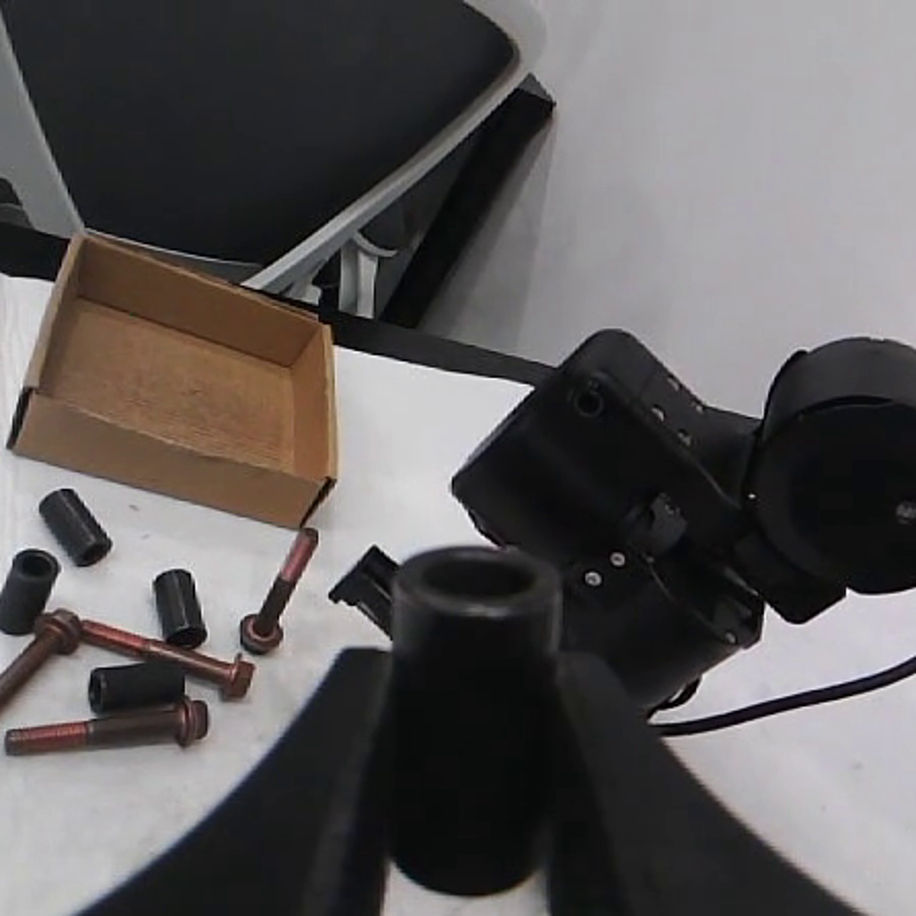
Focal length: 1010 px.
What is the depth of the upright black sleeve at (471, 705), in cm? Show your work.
Actual size ≈ 3.7 cm
Edges: (463, 896), (479, 547)
Size in the image = √((479 − 463)² + (896 − 547)²) = 349 px
Depth = focal length × actual size ÷ size in the image = 1010 × 3.7 ÷ 349 = 10.7 cm
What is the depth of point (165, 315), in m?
0.606
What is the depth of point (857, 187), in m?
1.022
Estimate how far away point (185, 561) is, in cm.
48.1
